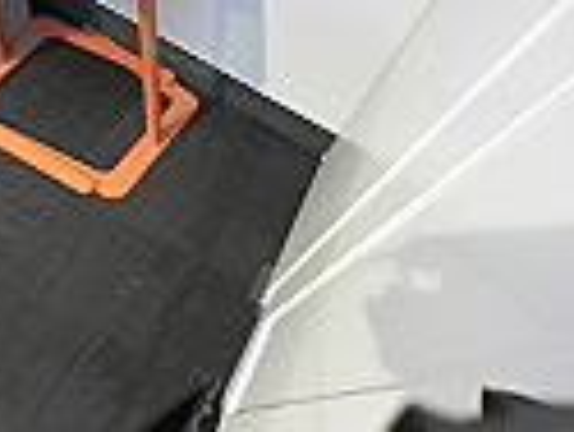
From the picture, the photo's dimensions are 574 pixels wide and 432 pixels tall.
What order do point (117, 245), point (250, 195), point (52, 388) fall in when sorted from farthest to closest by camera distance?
point (250, 195) → point (117, 245) → point (52, 388)

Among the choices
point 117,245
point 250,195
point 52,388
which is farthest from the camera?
point 250,195

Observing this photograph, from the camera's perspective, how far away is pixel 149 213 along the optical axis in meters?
1.00

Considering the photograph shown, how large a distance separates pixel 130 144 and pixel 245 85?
1.203 feet

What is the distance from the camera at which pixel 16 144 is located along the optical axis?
0.97 meters

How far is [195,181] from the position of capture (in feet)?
3.58

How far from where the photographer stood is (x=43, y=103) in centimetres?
105.6

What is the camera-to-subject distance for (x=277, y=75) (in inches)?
45.00

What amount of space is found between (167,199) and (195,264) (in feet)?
0.61

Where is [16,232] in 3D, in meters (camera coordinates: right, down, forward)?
(-0.599, 0.035, 0.882)

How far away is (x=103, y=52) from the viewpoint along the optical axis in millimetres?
1200

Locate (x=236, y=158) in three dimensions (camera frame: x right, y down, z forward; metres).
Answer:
(-0.145, -0.164, 1.176)

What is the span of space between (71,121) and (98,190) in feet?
0.72

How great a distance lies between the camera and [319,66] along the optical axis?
3.534ft

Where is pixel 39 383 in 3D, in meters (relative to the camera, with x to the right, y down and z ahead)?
(-0.480, 0.325, 0.764)

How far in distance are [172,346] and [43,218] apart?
417 millimetres

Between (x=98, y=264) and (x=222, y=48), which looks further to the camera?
(x=222, y=48)

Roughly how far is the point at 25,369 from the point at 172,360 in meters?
0.28

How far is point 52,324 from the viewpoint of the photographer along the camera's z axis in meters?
0.82

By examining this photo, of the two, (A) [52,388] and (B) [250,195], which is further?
(B) [250,195]

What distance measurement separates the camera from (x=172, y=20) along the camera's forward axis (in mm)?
1132

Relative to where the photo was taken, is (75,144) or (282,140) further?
(282,140)

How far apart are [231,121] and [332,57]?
0.35 m
